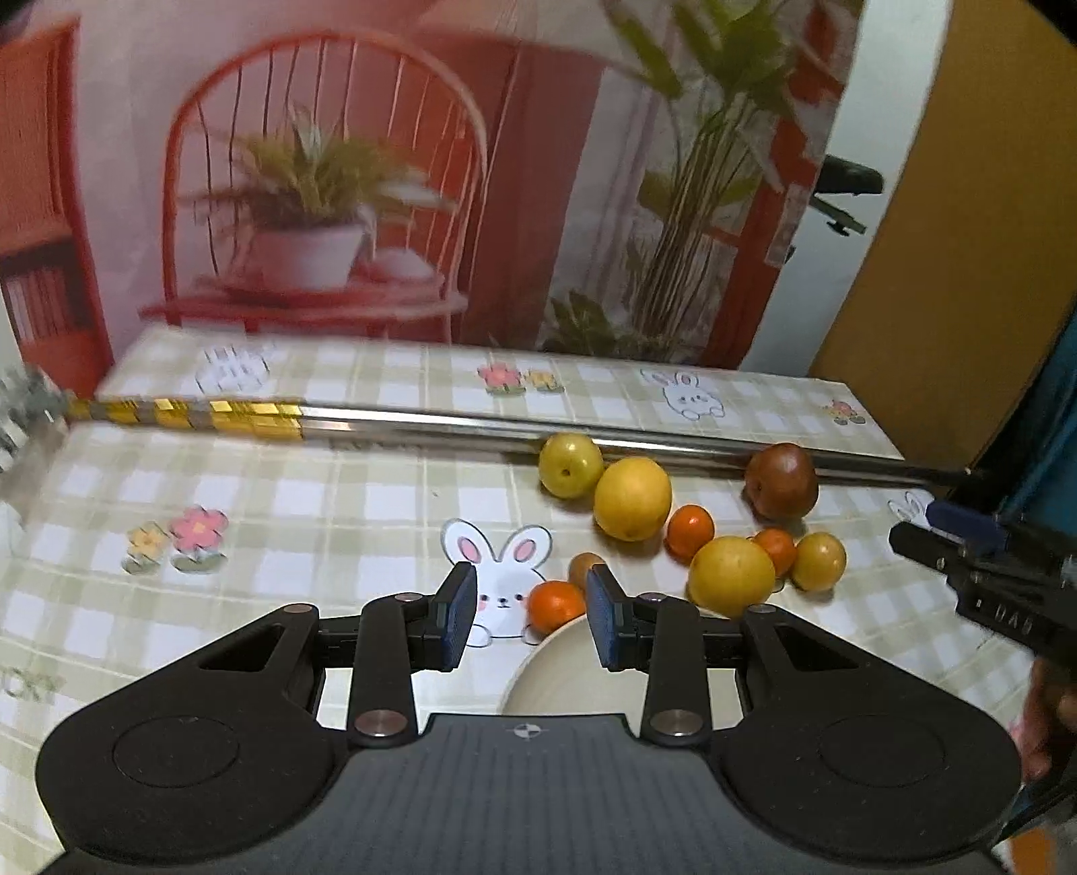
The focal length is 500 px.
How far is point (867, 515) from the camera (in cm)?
42.7
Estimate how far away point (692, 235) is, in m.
0.65
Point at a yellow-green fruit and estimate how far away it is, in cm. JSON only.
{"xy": [571, 465], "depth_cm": 34.8}
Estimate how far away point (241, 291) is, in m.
0.56
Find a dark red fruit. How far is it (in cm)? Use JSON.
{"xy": [781, 482], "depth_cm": 36.6}
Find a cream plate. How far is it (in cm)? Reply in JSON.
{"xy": [572, 672], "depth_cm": 26.2}
